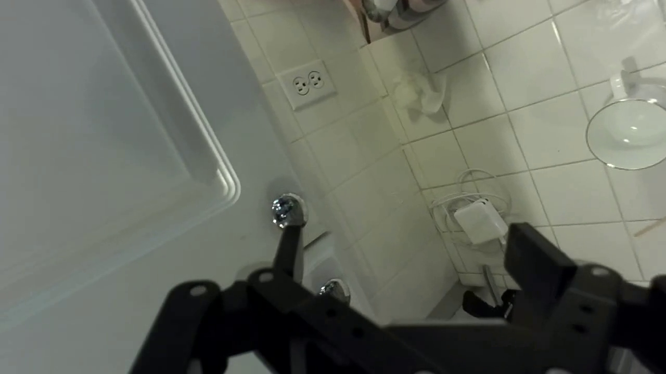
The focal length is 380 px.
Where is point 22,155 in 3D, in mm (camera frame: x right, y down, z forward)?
(-174, -19, 213)

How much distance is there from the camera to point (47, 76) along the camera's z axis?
0.22 metres

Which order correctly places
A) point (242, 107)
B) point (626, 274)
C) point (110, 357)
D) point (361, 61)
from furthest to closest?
point (361, 61)
point (626, 274)
point (242, 107)
point (110, 357)

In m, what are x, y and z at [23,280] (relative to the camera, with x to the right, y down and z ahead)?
(-0.167, 0.048, 0.204)

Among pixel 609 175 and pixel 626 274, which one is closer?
pixel 609 175

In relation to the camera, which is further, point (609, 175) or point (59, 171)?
point (609, 175)

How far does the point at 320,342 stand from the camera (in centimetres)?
8.6

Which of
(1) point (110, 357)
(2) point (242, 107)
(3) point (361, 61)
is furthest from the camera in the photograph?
(3) point (361, 61)

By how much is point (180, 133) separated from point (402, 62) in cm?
56.7

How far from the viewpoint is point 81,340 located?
21.3 centimetres

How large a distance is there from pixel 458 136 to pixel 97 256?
645mm

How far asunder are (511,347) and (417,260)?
29.93 inches

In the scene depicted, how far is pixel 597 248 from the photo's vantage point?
25.57 inches

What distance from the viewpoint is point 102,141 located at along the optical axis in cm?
23.6

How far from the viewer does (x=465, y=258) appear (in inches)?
33.94

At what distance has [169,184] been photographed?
0.26 meters

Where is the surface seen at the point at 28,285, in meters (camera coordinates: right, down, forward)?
(-0.164, 0.052, 0.205)

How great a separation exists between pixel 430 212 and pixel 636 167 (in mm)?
434

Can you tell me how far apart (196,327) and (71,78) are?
212 mm

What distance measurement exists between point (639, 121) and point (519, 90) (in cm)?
18.8

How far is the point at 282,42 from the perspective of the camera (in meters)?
0.68

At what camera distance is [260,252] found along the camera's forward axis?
0.930 feet

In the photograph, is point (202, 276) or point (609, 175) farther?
point (609, 175)
